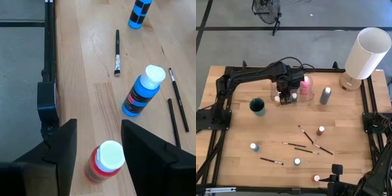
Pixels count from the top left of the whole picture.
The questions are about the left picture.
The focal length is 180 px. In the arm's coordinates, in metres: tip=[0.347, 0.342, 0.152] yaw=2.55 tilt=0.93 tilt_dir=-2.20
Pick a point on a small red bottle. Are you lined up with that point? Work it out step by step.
Small red bottle: at (104, 159)
Spot straight below the gripper: (90, 160)
Offset right in the picture ≈ 0.011 m
Offset up in the picture ≈ -0.004 m
Picture right, in the arm's axes = (cos(yaw), sin(yaw)) = (cos(2.55), sin(2.55)) = (-0.830, 0.558)
Picture up, in the arm's axes = (-sin(yaw), cos(yaw)) = (-0.558, -0.830)
Move = offset right × picture right + offset up × picture up = 0.011 × (-0.830, 0.558) + (-0.004) × (-0.558, -0.830) = (-0.007, 0.009) m
Goal = tip + move = (0.347, 0.342) + (-0.007, 0.009) = (0.340, 0.351) m
Length of the move = √((-0.007)² + 0.009²) = 0.011 m
Lined up (within 0.02 m)? 0.011 < 0.02, so yes
